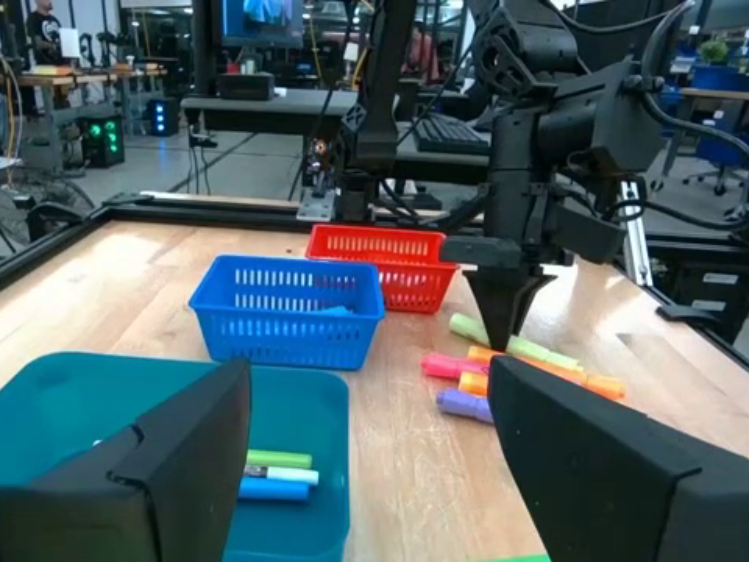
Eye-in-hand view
Is the blue marker at (258, 489) closer to the image's right edge than to its left edge?
(A) yes
(B) no
B
To drag the blue marker at (258, 489) toward the centre of the photo, which way should it be pulled, right or left?
(A) left
(B) right
B
